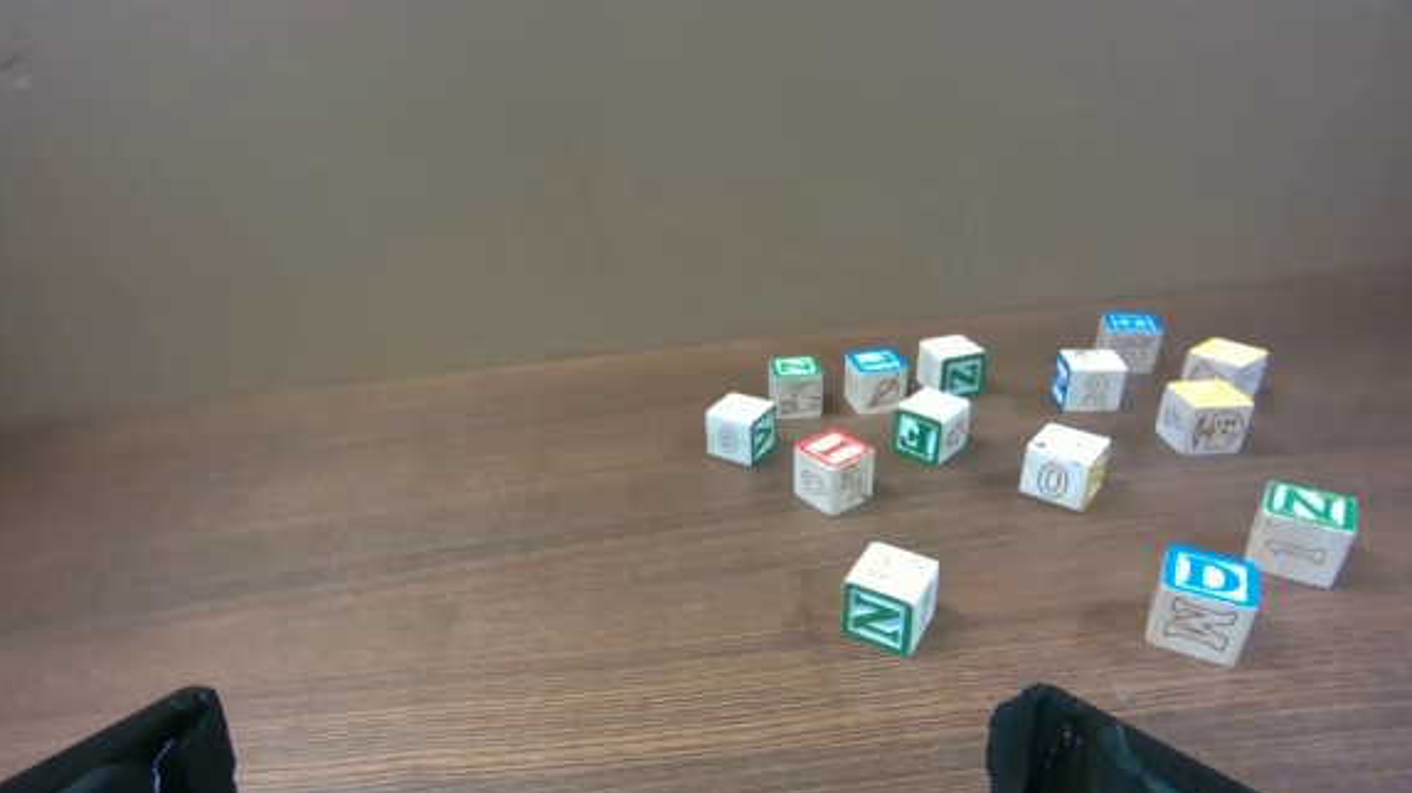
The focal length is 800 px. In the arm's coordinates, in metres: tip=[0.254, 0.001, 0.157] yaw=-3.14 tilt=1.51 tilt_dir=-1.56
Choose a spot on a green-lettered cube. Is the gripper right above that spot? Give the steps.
Green-lettered cube: pixel (890, 594)
Going straight down, the gripper lands: below the image
Offset right in the image ≈ 0.091 m
Offset up in the image ≈ 0.182 m
Image right, in the arm's axes = (cos(yaw), sin(yaw)) = (cos(-3.14), sin(-3.14)) = (-1.000, -0.002)
Image up, in the arm's axes = (-sin(yaw), cos(yaw)) = (0.002, -1.000)
Move = offset right · image right + offset up · image up = 0.091 · (-1.000, -0.002) + 0.182 · (0.002, -1.000) = (-0.091, -0.182) m
New position = tip + move = (0.254, 0.001) + (-0.091, -0.182) = (0.163, -0.181) m
Distance to move = √((-0.091)² + (-0.182)²) = 0.203 m
Lined up (within 0.02 m)? 0.203 ≥ 0.02, so no
